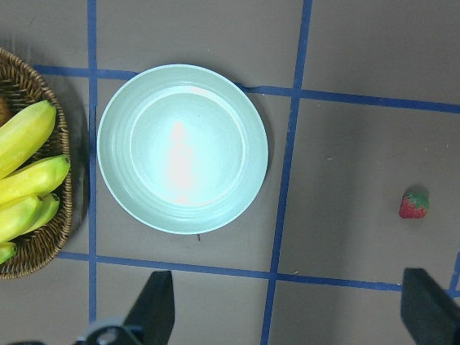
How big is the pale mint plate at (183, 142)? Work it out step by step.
Real size: about 19.5 cm
Edges: (183, 64), (183, 233)
Size in pixels = 233 - 64 = 169 px
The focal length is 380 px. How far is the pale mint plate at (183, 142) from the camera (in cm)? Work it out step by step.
Distance from the camera = focal length * real size / size in pixels = 380 * 19.5 / 169 = 43.8 cm
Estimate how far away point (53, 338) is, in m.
0.531
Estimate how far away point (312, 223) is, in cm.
48.3
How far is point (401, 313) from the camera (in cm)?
14.6
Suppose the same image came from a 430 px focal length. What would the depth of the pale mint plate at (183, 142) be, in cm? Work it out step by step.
Distance from the camera = focal length * real size / size in pixels = 430 * 19.5 / 169 = 49.6 cm
